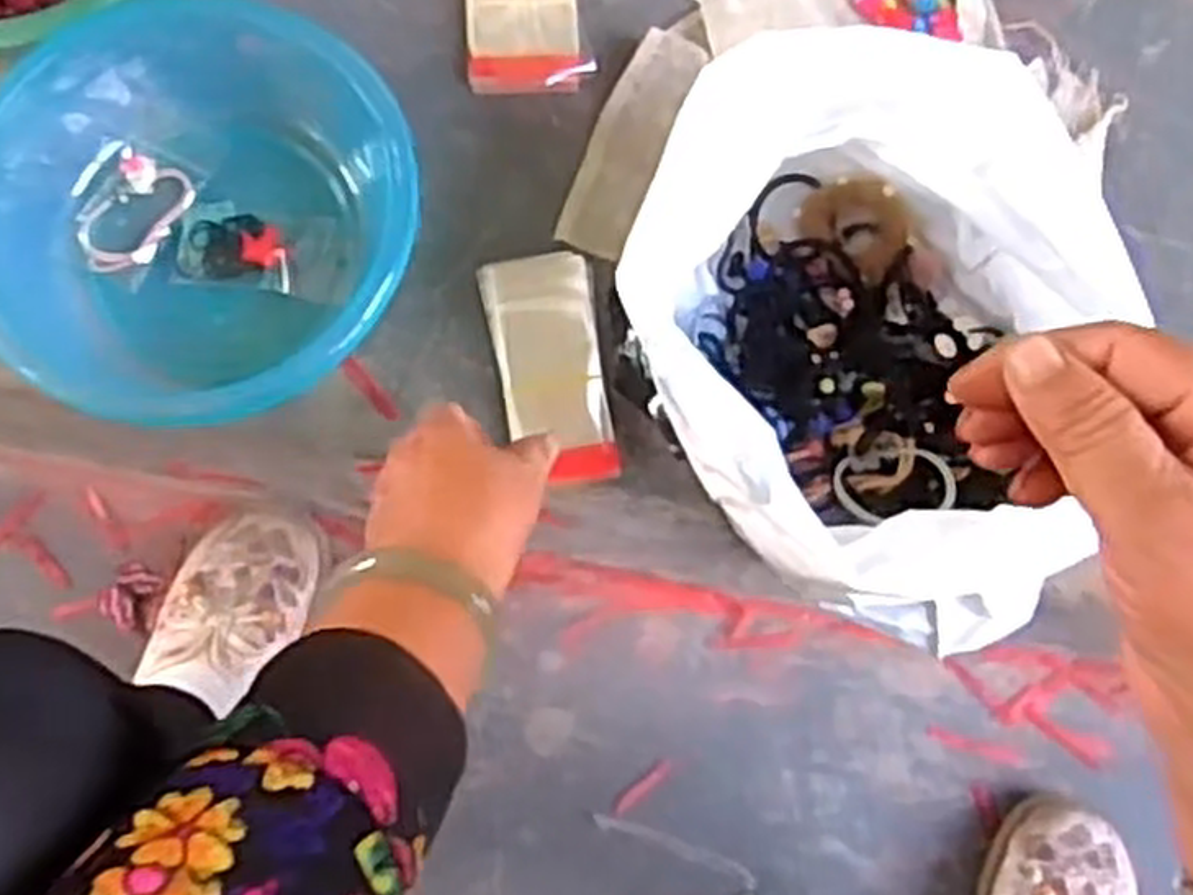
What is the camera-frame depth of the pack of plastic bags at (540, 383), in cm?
66.3
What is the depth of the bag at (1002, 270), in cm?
59.1
